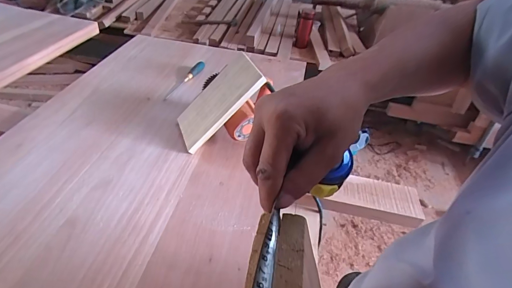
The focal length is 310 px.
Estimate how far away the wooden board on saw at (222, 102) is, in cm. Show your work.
Endpoints: (182, 137), (256, 65)
Actual span ≈ 27.1 cm
Apparent span = √((256 − 182)² + (137 − 65)²) = 103 px
Depth = focal length × actual span ÷ apparent span = 310 × 27.1 ÷ 103 = 81.6 cm
